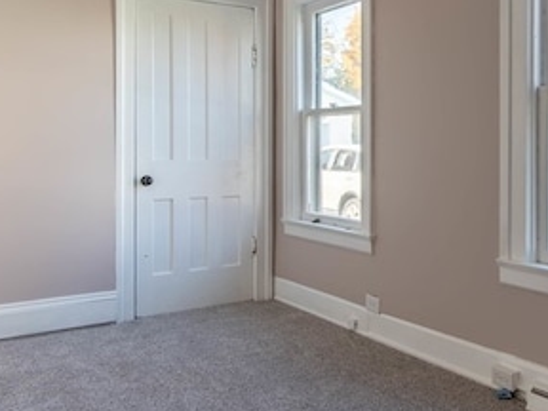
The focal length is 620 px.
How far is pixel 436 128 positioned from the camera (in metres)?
3.04

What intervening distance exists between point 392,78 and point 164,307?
2.19 metres

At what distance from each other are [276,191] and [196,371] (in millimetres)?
1690

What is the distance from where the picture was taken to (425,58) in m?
3.08

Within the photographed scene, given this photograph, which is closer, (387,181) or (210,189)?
(387,181)

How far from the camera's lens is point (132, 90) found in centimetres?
422

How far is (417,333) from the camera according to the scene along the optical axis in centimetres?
322

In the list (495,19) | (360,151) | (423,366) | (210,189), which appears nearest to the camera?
(495,19)

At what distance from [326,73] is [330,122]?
1.13ft

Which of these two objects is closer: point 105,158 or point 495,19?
point 495,19

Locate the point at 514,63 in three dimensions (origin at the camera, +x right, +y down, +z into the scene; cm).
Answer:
(103, -61, 252)

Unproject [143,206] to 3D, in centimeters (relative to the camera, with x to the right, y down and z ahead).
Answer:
(-81, -1, 432)

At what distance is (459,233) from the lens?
294cm

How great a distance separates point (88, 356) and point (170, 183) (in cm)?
123

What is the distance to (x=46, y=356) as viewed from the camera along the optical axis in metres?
3.67

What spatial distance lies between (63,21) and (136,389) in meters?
2.26

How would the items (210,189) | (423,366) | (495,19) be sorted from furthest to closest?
(210,189) → (423,366) → (495,19)

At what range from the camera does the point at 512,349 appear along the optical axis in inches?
105

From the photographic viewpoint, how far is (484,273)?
110 inches

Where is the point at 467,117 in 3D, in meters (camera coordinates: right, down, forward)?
(0.91, -0.42, 2.83)

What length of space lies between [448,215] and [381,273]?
660 millimetres

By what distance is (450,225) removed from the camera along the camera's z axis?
3.00 meters

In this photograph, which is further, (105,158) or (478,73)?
(105,158)
